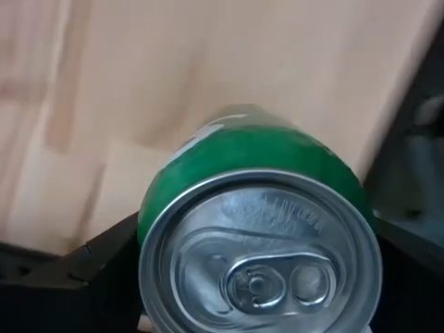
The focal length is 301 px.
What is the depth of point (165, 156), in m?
0.217
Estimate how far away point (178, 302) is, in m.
0.074
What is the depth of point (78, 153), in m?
0.211
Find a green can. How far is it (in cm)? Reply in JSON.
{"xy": [260, 222], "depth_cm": 7.0}
